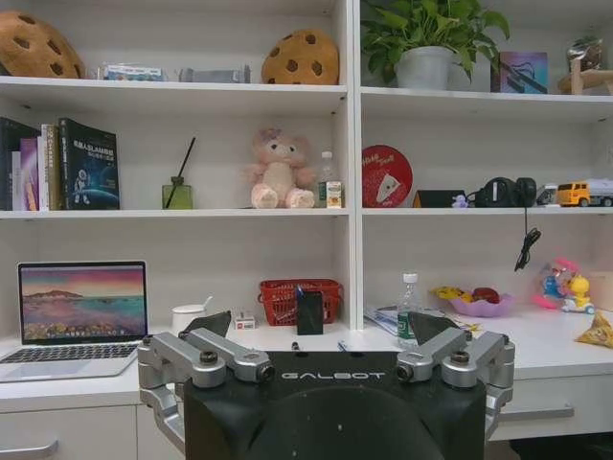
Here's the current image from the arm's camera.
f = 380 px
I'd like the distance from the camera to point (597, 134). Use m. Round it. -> 1.4 m.
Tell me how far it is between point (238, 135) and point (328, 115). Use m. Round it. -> 0.3 m.
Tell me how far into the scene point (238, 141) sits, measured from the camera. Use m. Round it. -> 1.2 m.
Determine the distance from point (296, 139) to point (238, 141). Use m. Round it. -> 0.2 m.
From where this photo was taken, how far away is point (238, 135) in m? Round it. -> 1.2 m.
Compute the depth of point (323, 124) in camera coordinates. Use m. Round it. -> 1.3 m.
